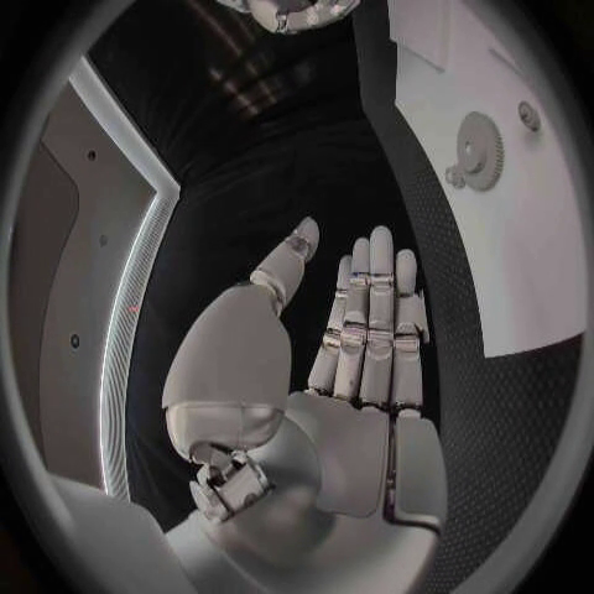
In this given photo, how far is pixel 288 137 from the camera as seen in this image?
34.66 inches

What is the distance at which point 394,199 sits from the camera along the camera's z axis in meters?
0.574

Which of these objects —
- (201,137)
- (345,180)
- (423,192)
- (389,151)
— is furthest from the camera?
(201,137)

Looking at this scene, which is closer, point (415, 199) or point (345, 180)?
point (415, 199)

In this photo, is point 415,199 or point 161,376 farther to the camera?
point 161,376

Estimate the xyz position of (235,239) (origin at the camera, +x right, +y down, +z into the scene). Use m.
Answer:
(-0.323, -0.237, 0.800)

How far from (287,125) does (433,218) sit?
1.105 metres

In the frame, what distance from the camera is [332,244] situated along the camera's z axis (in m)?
0.621

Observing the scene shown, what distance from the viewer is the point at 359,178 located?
0.653 meters

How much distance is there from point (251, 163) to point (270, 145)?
15.6cm

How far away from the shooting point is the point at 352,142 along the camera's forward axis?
715 millimetres

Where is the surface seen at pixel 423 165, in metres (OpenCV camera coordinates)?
(0.184, -0.158, 0.182)

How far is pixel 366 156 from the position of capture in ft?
2.188

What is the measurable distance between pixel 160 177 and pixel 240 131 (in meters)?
0.890

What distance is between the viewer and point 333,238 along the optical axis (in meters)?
0.627

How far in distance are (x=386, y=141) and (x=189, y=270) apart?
104.3cm

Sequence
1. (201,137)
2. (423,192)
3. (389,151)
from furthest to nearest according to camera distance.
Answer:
1. (201,137)
2. (389,151)
3. (423,192)

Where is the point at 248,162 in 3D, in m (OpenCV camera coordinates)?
(-0.342, -0.715, 0.955)

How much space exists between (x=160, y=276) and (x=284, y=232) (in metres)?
1.039

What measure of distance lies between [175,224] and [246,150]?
2.471ft

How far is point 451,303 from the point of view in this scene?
0.586 ft

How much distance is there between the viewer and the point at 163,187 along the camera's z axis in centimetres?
117.6
